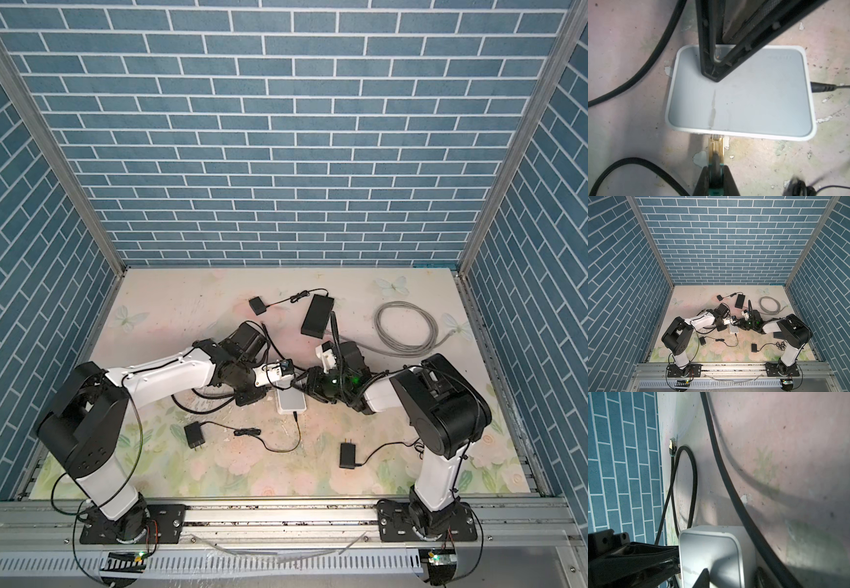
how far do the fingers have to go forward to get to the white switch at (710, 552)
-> 0.6 cm.
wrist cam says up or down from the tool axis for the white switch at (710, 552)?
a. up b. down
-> a
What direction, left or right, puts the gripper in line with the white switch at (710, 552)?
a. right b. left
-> b
